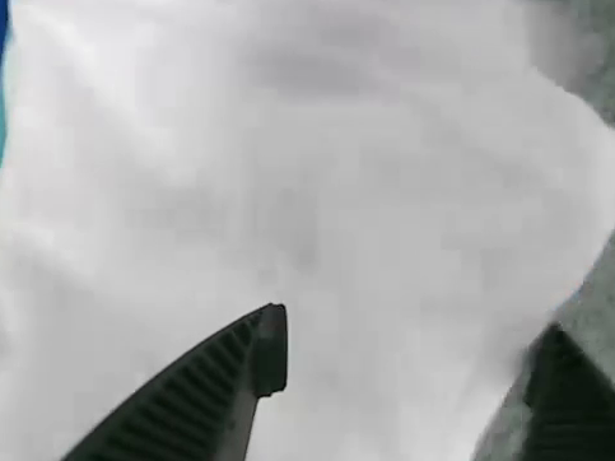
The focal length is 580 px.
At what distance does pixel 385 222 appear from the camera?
17.5cm

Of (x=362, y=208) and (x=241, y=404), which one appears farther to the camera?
(x=362, y=208)

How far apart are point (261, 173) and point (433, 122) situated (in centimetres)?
5.4

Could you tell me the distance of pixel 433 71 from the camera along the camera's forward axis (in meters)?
0.170

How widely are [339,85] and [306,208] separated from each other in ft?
0.124

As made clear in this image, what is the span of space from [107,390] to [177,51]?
10.4 cm

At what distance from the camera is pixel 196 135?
0.172m

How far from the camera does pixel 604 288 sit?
0.217 metres

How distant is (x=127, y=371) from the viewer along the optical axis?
0.178 m

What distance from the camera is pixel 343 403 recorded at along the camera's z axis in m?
0.181

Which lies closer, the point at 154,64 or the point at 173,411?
the point at 173,411

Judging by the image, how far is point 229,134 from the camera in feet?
0.566

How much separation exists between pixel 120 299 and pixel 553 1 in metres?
0.170

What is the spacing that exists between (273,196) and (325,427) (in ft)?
0.242

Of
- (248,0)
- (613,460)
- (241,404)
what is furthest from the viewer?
(248,0)

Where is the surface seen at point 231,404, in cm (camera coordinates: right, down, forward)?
(-1.3, 3.0, 10.0)

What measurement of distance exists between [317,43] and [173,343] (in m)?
0.100

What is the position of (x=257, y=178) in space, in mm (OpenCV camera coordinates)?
(-15, -16, 175)

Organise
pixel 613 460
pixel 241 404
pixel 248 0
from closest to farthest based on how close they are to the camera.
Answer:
pixel 613 460
pixel 241 404
pixel 248 0

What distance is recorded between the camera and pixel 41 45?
0.547ft

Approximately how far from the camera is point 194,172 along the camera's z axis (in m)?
0.174

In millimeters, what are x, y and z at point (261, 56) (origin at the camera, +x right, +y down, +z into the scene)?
(-13, -51, 168)
